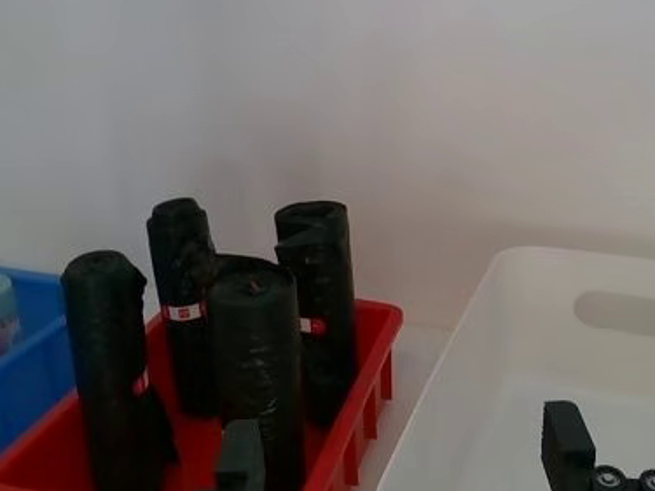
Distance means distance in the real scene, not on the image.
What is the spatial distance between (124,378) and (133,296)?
1.89 inches

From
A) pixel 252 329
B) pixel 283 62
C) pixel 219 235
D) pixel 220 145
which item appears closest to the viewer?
pixel 252 329

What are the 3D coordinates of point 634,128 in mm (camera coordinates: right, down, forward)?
(230, -87, 493)

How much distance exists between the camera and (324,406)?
0.48 meters

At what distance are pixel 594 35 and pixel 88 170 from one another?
1.587 ft

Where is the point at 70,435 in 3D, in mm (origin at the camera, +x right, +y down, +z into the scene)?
(-151, 113, 425)

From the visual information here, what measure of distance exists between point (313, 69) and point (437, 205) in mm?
154

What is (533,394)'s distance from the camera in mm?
511

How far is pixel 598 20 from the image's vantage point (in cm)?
47.3

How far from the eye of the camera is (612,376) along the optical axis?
0.50 meters

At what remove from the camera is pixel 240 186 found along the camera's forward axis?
25.19 inches

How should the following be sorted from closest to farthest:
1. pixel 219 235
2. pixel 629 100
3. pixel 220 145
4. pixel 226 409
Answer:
pixel 226 409, pixel 629 100, pixel 220 145, pixel 219 235

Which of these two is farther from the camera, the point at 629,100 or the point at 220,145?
the point at 220,145

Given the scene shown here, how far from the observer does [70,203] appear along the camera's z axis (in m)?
0.72

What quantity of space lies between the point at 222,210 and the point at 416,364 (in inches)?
9.17

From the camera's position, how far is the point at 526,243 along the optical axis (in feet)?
1.84

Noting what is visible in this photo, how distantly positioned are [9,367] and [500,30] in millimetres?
418

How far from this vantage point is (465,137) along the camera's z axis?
1.786 feet

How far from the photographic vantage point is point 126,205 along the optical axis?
69.4 centimetres

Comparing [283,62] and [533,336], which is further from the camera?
[283,62]

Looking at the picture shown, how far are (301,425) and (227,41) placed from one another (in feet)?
1.12

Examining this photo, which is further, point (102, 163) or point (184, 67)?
point (102, 163)

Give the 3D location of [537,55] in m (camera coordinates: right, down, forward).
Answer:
(0.157, -0.143, 0.498)
